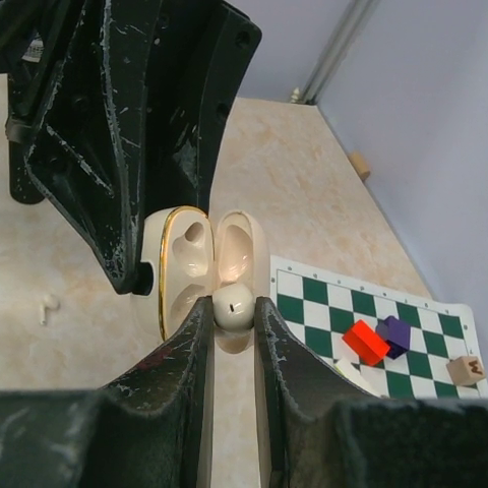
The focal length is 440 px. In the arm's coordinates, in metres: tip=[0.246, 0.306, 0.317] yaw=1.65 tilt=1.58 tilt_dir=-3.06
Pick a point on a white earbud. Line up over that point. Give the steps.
White earbud: at (233, 303)
Going straight down, the gripper lands at: (237, 307)
Error right in the image ≈ -0.003 m
Error up in the image ≈ -0.003 m
Image right, in the arm's axes = (cos(yaw), sin(yaw)) = (cos(1.65), sin(1.65)) = (-0.079, 0.997)
Image up, in the arm's axes = (-sin(yaw), cos(yaw)) = (-0.997, -0.079)
Move = error right * image right + error up * image up = -0.003 * (-0.079, 0.997) + (-0.003) * (-0.997, -0.079) = (0.003, -0.003) m
New position = tip + move = (0.246, 0.306) + (0.003, -0.003) = (0.249, 0.303) m
Distance to move = sqrt(0.003^2 + (-0.003)^2) = 0.004 m
Lined up to begin with (within 0.02 m)? 0.004 < 0.02, so yes
